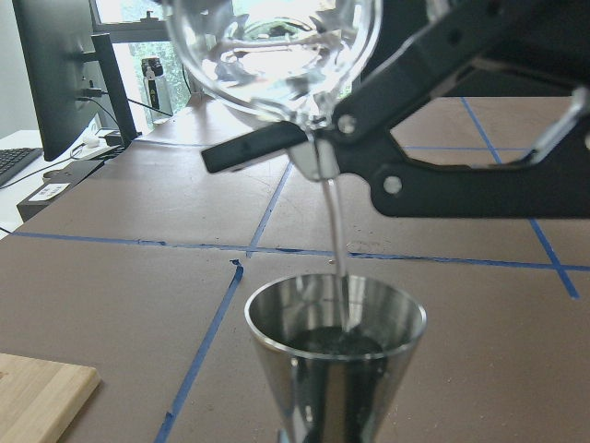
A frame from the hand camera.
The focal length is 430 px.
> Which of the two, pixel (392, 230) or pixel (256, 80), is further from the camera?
Pixel (392, 230)
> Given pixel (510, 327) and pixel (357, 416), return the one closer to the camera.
Pixel (357, 416)
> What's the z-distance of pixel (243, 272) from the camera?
Around 562 millimeters
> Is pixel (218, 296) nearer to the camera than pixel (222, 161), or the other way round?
Pixel (222, 161)
